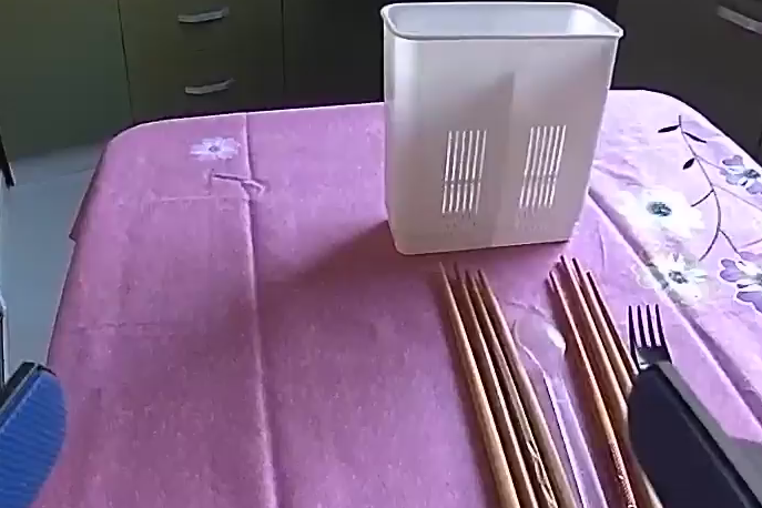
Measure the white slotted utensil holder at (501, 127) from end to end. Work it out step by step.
Real span ≈ 16.5 cm
Opposite edges: (501, 2), (501, 246)
Apparent span = 246 - 2 = 244 px
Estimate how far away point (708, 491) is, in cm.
7.6
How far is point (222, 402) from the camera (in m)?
0.351
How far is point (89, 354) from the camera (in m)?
0.378
